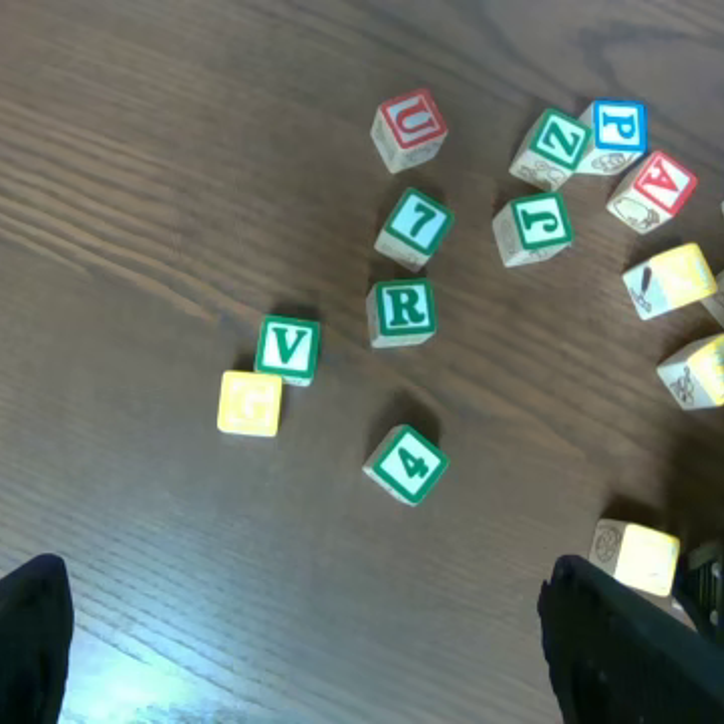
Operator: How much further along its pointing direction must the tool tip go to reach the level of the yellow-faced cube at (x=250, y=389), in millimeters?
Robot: 221 millimeters
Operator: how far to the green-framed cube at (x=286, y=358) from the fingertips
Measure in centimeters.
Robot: 24.3 centimeters
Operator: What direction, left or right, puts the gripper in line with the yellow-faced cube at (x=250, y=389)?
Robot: left
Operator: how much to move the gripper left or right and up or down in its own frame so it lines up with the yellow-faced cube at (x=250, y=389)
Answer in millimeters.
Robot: left 26 millimeters, down 86 millimeters
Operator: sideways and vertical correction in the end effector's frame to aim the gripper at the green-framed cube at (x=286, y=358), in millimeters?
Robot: left 8 millimeters, down 74 millimeters
